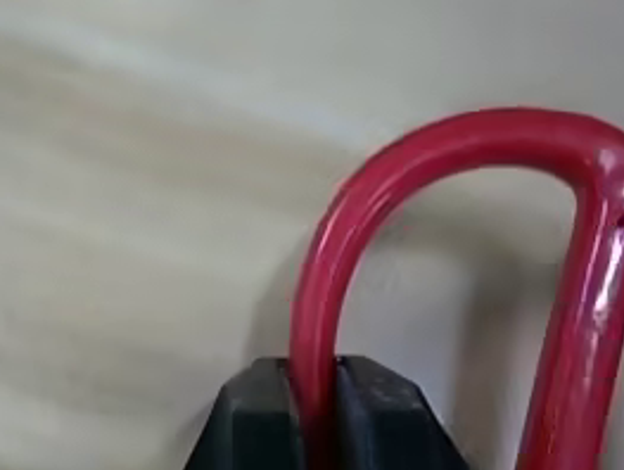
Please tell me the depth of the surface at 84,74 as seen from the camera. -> 16.0 cm
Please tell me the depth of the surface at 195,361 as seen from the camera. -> 14.2 cm
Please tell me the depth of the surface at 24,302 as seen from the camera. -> 14.3 cm
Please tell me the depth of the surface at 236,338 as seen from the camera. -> 14.4 cm
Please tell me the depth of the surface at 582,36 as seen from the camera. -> 17.1 cm
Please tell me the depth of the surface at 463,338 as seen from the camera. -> 14.8 cm
